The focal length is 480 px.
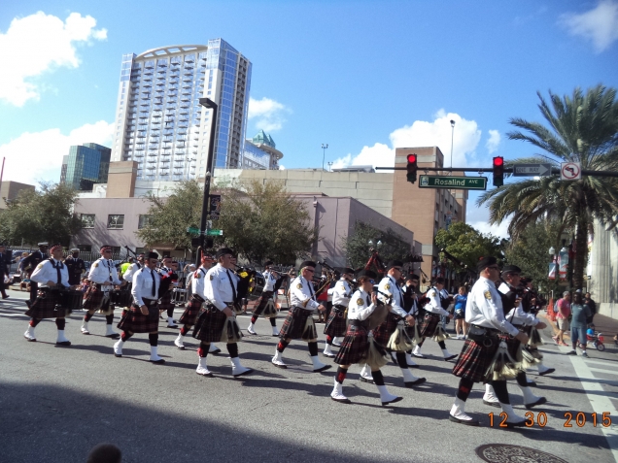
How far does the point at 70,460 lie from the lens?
4.28 metres

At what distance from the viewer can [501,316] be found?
5846 millimetres

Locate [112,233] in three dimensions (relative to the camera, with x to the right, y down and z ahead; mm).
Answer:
(-17215, 172, 41920)

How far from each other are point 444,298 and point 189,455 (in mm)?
8543

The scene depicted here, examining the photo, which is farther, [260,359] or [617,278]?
[617,278]

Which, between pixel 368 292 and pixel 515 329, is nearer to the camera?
pixel 515 329

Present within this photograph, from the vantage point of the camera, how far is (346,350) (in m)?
6.59

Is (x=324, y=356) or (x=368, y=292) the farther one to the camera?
(x=324, y=356)

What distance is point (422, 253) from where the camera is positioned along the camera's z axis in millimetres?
55826

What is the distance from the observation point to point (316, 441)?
507cm

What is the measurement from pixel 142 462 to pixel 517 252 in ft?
117

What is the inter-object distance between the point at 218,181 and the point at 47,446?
1284 inches

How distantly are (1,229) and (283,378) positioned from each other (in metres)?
41.1

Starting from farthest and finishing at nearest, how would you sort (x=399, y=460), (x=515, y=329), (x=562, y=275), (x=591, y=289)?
1. (x=591, y=289)
2. (x=562, y=275)
3. (x=515, y=329)
4. (x=399, y=460)

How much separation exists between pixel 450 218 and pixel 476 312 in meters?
61.3

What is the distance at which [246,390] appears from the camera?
7030 millimetres

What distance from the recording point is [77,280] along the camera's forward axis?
14173mm

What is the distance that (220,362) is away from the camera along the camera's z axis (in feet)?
29.6

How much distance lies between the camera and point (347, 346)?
6606 millimetres

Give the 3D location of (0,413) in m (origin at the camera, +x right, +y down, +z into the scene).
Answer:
(-3.47, 2.04, 5.39)

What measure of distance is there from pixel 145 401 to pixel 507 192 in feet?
57.5

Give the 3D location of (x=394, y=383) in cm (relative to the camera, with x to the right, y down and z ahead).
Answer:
(145, 260, 817)

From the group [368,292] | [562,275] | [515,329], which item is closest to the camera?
[515,329]
